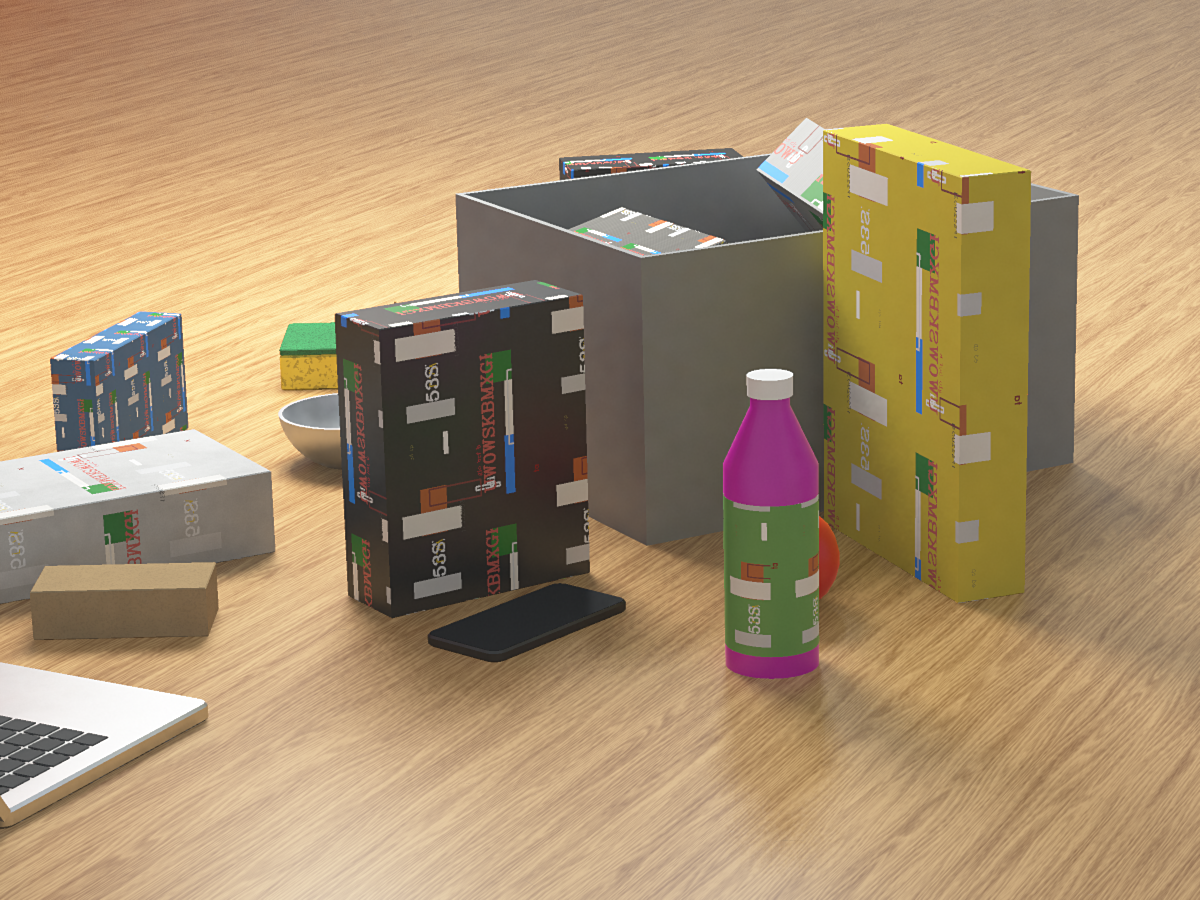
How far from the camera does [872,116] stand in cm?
407.1

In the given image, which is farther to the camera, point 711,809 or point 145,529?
point 145,529

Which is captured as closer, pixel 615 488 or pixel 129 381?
pixel 615 488

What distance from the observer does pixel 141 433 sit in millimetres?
2526

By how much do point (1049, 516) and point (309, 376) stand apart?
0.74 metres

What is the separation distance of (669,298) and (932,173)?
0.24 metres

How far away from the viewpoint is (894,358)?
216.4cm

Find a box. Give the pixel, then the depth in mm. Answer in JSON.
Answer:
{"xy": [463, 445], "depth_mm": 2119}

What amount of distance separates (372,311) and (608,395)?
0.796 feet

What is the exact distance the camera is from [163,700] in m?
1.94

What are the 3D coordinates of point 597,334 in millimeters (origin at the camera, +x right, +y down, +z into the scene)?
(-2, -87, 2281)

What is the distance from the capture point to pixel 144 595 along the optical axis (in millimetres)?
2081

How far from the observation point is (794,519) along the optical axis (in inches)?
77.00

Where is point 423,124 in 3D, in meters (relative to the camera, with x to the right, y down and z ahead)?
(-0.239, -0.440, 4.093)

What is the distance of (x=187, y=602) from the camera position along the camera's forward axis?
2.08 metres

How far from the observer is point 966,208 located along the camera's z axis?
6.705 feet

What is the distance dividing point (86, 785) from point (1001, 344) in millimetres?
694

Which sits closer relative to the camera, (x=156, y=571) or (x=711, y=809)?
(x=711, y=809)
